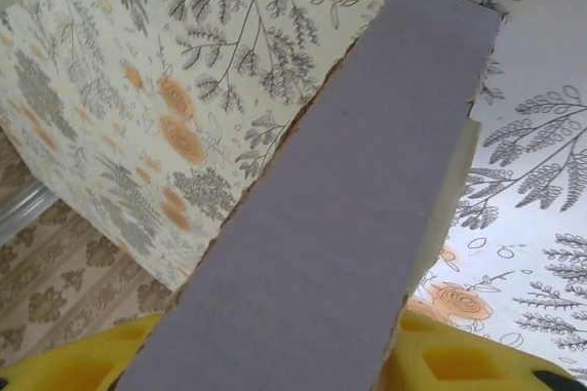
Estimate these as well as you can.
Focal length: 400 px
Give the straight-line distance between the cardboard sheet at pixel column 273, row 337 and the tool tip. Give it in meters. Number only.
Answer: 0.03
